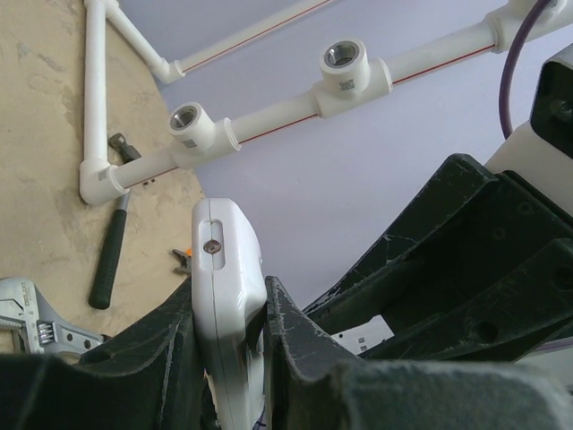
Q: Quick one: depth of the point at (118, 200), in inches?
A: 18.3 inches
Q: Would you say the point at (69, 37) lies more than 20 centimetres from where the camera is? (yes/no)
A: Yes
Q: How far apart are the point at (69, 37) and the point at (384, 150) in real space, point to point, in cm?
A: 55.1 centimetres
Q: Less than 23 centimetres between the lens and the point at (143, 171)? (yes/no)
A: No
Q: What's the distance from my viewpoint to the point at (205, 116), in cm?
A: 34.5 centimetres
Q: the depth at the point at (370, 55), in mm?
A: 709 millimetres
